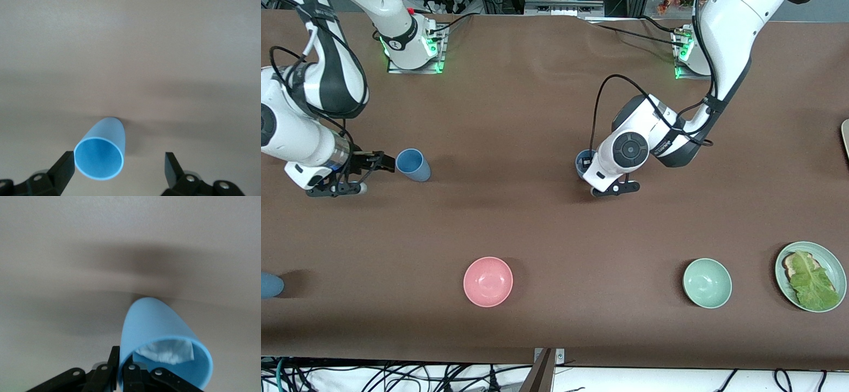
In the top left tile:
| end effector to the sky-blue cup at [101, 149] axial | 0.137 meters |
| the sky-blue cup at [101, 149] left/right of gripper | Left |
